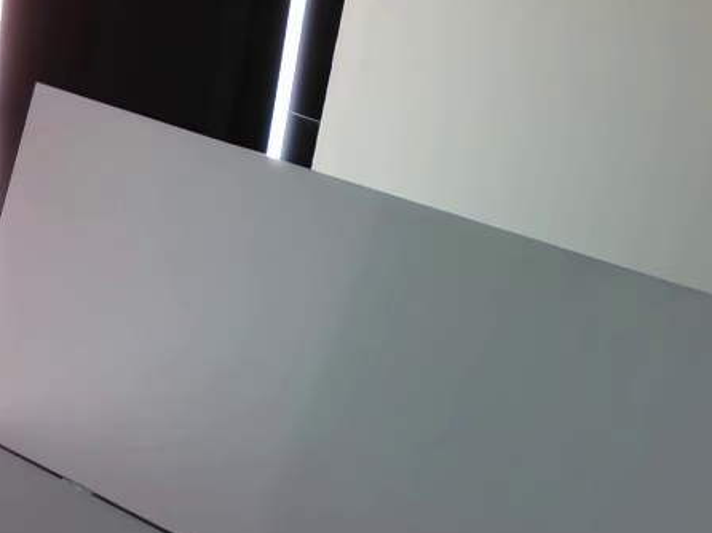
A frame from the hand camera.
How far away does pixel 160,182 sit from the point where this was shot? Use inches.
38.8

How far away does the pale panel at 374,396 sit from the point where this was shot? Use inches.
34.3

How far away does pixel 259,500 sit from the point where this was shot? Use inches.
36.1

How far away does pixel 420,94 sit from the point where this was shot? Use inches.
108.8

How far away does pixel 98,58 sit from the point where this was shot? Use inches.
119.7

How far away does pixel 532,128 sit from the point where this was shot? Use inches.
101.9

